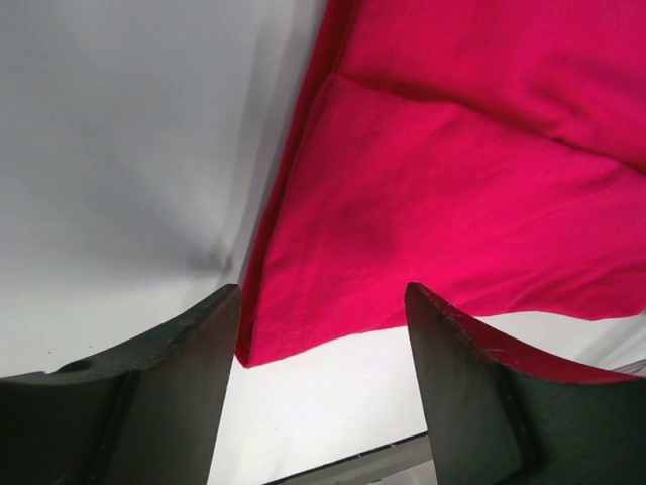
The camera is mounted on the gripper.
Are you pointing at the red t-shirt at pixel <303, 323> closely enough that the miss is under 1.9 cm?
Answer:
no
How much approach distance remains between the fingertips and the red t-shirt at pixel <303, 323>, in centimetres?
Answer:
Roughly 0.7 cm ahead of the tips.
